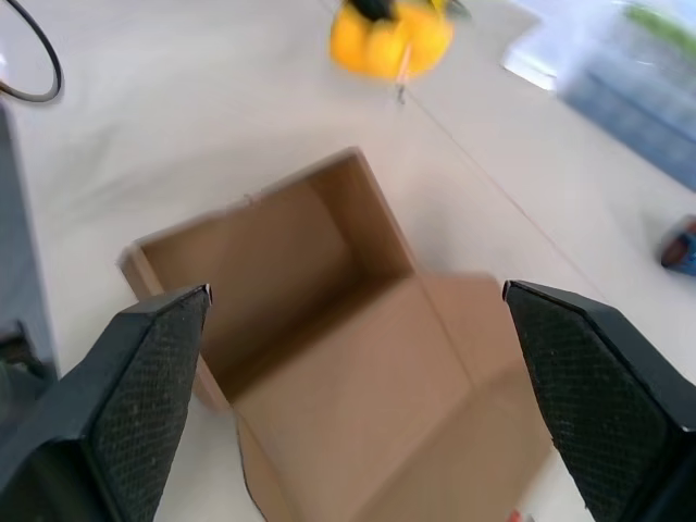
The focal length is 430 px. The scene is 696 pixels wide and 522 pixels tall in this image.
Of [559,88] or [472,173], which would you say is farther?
[559,88]

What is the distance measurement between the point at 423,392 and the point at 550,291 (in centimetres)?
16.3

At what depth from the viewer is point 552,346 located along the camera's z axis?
0.081 m

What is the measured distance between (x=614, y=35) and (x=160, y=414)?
65.1 centimetres

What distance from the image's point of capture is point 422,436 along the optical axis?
229mm

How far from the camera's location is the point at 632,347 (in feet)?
0.217

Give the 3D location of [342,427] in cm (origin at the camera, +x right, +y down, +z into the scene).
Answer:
(0.1, 8.2, 20.9)

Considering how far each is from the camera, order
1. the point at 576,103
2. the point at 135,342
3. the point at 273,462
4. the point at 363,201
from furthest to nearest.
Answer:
the point at 576,103
the point at 363,201
the point at 273,462
the point at 135,342

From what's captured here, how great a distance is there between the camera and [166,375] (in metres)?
0.077

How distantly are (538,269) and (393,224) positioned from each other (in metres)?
0.187

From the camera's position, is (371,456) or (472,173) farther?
(472,173)

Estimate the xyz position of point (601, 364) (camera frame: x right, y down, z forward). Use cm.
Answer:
(4.1, 1.7, 6.7)

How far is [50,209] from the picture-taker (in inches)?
12.51

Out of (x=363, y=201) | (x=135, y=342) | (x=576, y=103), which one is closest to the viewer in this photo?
(x=135, y=342)

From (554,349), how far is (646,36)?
594mm

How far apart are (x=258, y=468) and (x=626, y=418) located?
16.6 cm

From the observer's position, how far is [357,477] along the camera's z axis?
8.28 inches

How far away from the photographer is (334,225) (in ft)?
0.973

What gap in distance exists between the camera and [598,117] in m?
0.558

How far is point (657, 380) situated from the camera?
0.060m

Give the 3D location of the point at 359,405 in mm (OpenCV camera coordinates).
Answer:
(9, 73, 216)

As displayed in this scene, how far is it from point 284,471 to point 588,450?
0.514 feet

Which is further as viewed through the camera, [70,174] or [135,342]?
[70,174]
